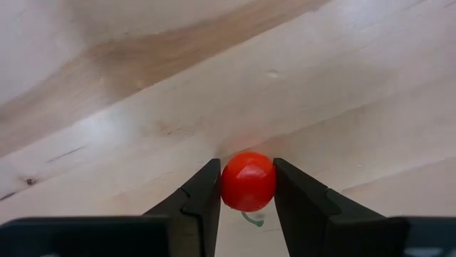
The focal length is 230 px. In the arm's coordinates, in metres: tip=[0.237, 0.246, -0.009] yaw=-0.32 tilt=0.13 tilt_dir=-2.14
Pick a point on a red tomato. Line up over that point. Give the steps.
Red tomato: at (248, 182)
Spot straight below the gripper: (250, 171)
Error right in the picture ≈ -0.003 m
Error up in the picture ≈ 0.004 m
Picture right, in the arm's axes = (cos(yaw), sin(yaw)) = (cos(-0.32), sin(-0.32)) = (0.949, -0.315)
Picture up, in the arm's axes = (-sin(yaw), cos(yaw)) = (0.315, 0.949)
Move = error right × picture right + error up × picture up = -0.003 × (0.949, -0.315) + 0.004 × (0.315, 0.949) = (-0.002, 0.005) m
Goal = tip + move = (0.237, 0.246) + (-0.002, 0.005) = (0.235, 0.251) m
Length of the move = √((-0.002)² + 0.005²) = 0.005 m
Already lined up (within 0.02 m)? 0.005 < 0.02, so yes
